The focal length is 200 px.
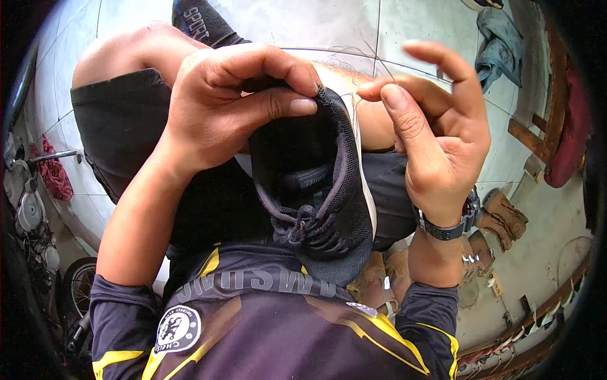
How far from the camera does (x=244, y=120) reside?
0.388 feet

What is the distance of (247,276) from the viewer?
0.695 ft

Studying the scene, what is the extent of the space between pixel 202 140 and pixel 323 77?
0.540 ft

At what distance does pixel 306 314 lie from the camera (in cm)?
16.1

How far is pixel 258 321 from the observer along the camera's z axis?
144 millimetres

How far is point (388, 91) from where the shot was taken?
0.11 meters

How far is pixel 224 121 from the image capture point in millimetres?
112

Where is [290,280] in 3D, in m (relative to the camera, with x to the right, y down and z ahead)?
(-0.015, 0.119, 0.224)

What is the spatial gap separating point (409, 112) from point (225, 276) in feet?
0.80

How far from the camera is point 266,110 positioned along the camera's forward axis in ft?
0.40

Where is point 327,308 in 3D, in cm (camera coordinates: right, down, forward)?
(2.6, 12.7, 17.1)

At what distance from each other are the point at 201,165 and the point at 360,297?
0.60 metres

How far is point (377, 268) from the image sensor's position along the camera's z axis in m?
0.52

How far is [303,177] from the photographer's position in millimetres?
184

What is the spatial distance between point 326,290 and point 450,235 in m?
0.17

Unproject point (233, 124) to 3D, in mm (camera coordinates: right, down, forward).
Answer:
(-44, -38, 115)
